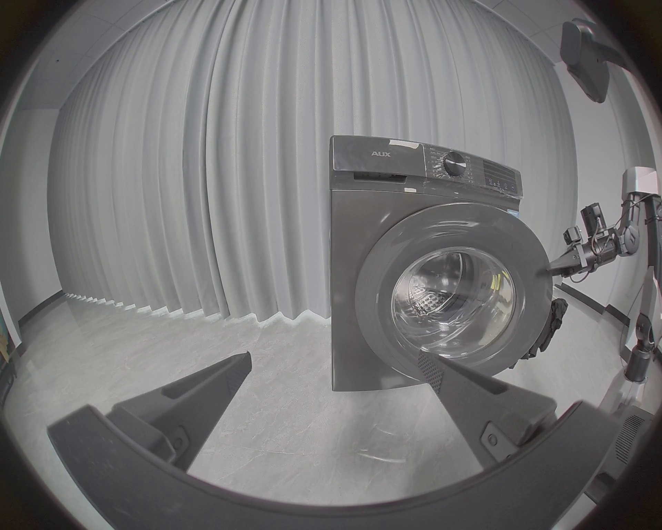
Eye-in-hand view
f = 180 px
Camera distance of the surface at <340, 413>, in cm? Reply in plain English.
In this image, the depth of the surface at <340, 413> is roughly 53.6 cm.
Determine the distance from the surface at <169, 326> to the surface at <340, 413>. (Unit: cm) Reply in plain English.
Measured in 3D, the distance from the surface at <169, 326> to the surface at <340, 413> is 118.3 cm.
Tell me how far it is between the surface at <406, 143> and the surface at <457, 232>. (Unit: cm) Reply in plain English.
Taking depth into account, the surface at <406, 143> and the surface at <457, 232> are 25.9 cm apart.
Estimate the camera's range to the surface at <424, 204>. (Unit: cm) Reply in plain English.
The distance from the camera to the surface at <424, 204> is 38.4 cm.
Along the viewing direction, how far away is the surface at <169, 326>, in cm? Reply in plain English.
Along the camera's viewing axis, the surface at <169, 326> is 91.2 cm out.
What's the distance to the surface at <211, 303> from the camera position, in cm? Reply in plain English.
The distance from the camera to the surface at <211, 303> is 102.3 cm.
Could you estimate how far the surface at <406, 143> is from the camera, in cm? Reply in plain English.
From the look of it, the surface at <406, 143> is 34.1 cm from the camera.
